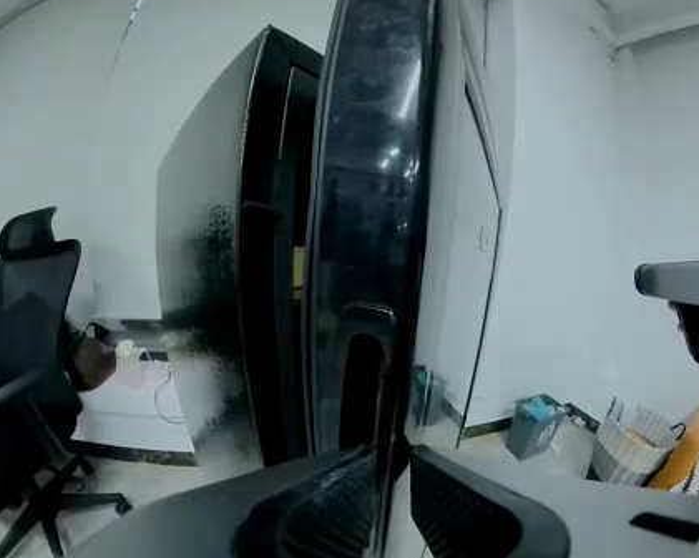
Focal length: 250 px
Depth to the spot at 513,407, please. Answer in m. Tell me briefly.
Answer:
The depth is 1.067 m.
Note to self: check how much farther the spot at 588,344 is from the camera than the spot at 575,153. Answer in m. Tell me briefly.
Answer:
0.157 m farther.
If I'm looking through this camera, how far away is the spot at 545,146 in m? Tell me briefly.
Answer:
I'd estimate 0.909 m.
Depth reading at the spot at 510,379 in m? Tell me briefly.
Answer:
Estimated at 1.039 m.
Range to the spot at 487,442 in m? Tell me briefly.
Answer:
Its depth is about 0.989 m.
How far does the spot at 493,356 lie from the point of view of this shot in m? Tell me briefly.
Answer:
Roughly 1.011 m.
What is the direct line distance between the spot at 487,442 and the spot at 575,153 in m? Tell me briefly.
Answer:
1.604 m or so.
